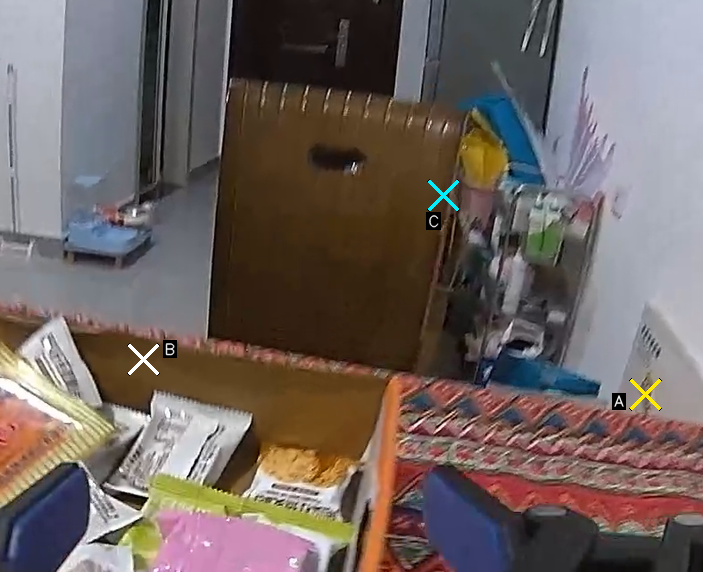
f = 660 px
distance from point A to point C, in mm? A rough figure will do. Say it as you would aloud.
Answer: six hundred two millimetres
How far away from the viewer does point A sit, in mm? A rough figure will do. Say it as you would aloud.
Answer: one thousand two hundred forty-one millimetres
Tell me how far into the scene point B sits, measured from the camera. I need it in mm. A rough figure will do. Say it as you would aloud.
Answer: three hundred ninety-five millimetres
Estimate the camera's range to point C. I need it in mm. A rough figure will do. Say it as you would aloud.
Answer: one thousand fifty-eight millimetres
